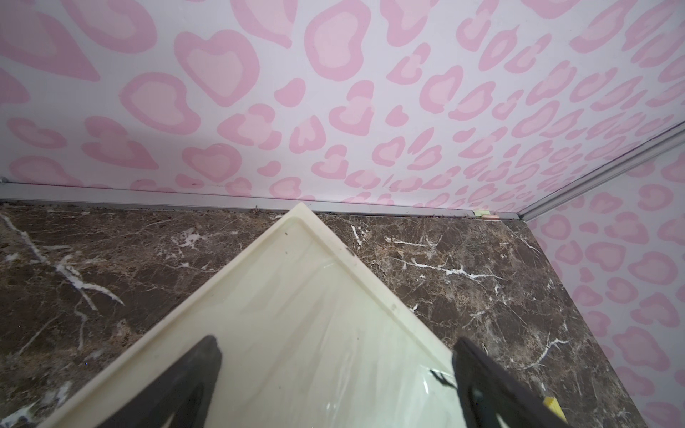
The range from the camera to the spot at (553,95) is 38 cm.
Relative to the camera, the spot at (380,91) sits at a depth of 30 cm.
The estimated depth of the spot at (440,312) from the camera is 44 cm.
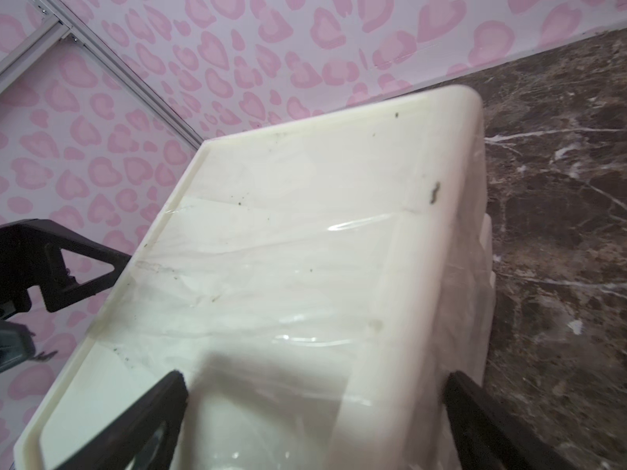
The range from the camera to the spot at (64,402) is 14 cm.
Relative to the camera, the spot at (523,318) sits at a depth of 23 cm.
The estimated depth of the spot at (362,27) from the camera is 44 cm.
